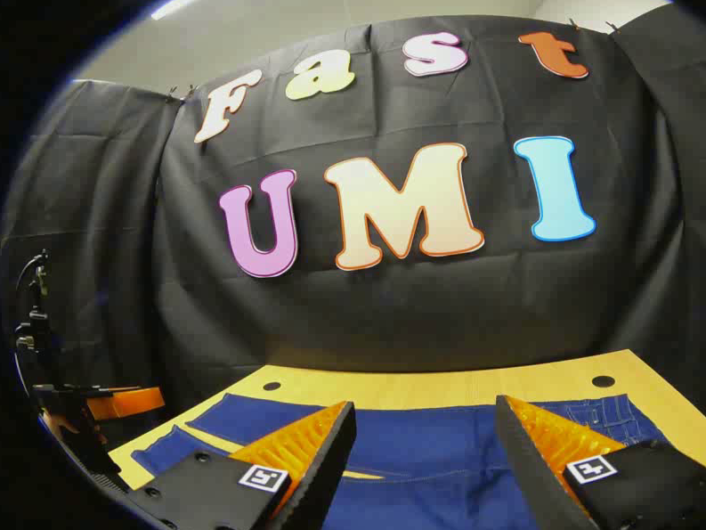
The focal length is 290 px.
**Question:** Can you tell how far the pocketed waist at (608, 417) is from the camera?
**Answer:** I'd say 0.265 m.

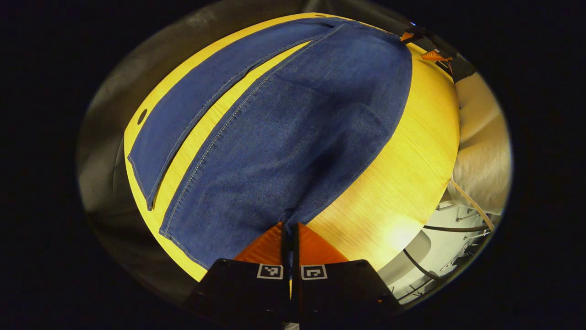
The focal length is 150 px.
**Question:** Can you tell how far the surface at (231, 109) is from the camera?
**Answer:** I'd say 0.163 m.

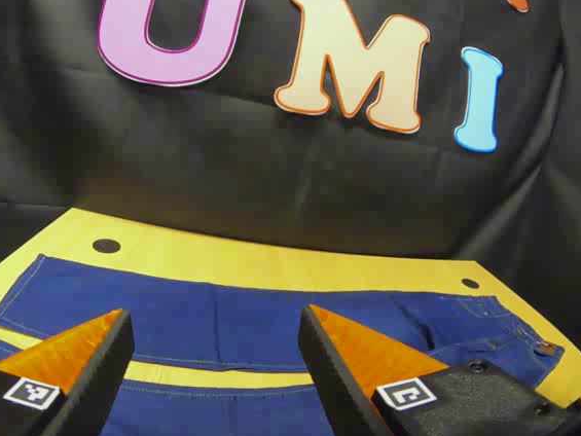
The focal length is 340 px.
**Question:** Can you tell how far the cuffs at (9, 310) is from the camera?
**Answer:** I'd say 0.280 m.

